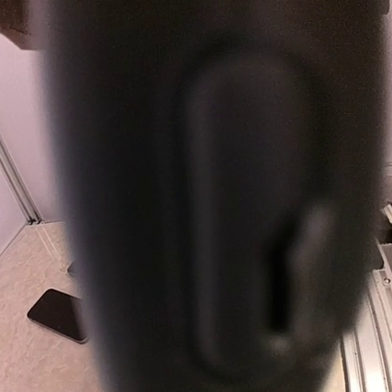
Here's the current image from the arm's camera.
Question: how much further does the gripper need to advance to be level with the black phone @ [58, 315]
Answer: 30.5 centimeters

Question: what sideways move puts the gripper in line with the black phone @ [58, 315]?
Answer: 20.0 centimeters left

